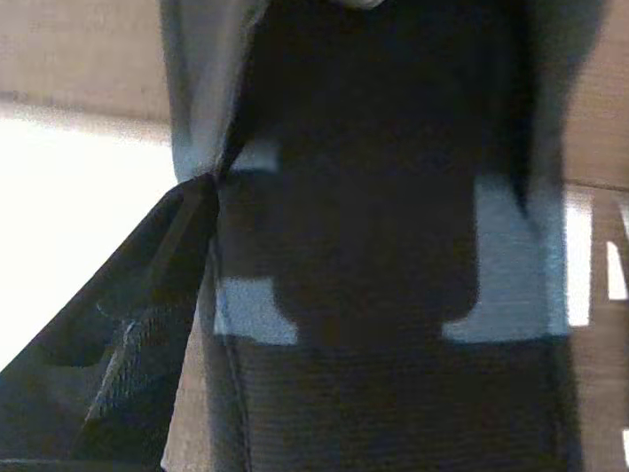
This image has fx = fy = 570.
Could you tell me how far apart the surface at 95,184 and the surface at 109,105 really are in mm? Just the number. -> 21
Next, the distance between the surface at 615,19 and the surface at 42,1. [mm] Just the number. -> 161
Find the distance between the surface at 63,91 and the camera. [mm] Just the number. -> 152
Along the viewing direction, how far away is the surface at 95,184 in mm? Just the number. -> 148
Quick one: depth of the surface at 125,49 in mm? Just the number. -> 156
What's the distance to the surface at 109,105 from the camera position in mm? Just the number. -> 152
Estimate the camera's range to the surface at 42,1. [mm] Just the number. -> 156
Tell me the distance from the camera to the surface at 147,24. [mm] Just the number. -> 158
